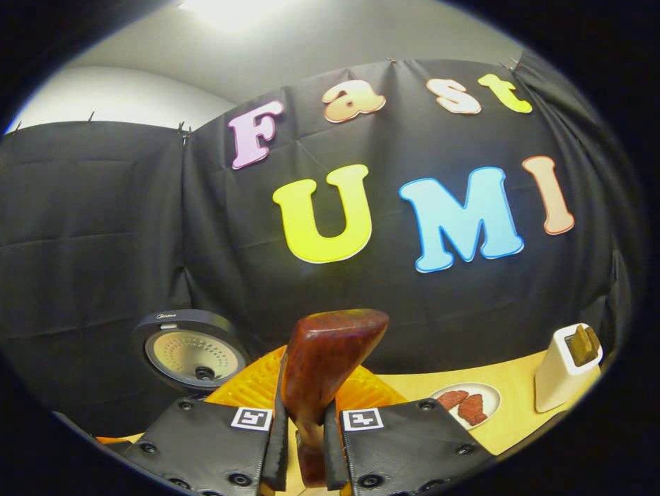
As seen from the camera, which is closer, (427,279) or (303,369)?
(303,369)

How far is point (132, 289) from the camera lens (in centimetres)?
64.5

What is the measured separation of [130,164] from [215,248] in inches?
27.77

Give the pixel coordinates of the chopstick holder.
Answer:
(562,374)

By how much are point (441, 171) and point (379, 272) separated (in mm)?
399

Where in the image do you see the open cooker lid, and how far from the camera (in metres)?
(190, 352), 0.306 metres

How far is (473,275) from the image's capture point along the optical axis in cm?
55.3

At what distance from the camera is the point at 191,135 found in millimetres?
900

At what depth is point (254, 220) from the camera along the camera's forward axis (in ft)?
2.522

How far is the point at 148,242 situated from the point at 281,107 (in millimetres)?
861

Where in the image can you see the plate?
(466, 402)

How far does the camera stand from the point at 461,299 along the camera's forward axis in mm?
562

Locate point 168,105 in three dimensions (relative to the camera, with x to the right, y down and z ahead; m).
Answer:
(-1.244, -1.331, 1.080)

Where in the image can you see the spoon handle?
[323, 374]

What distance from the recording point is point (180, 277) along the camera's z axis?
81.5cm

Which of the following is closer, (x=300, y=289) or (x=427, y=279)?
(x=427, y=279)

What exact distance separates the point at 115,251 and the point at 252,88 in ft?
6.628

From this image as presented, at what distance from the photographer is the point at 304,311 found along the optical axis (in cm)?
70.7

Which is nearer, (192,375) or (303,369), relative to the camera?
(303,369)

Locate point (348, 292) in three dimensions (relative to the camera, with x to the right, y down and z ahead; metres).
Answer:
(0.059, 0.153, 0.667)

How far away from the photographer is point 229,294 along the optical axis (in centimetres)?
79.2
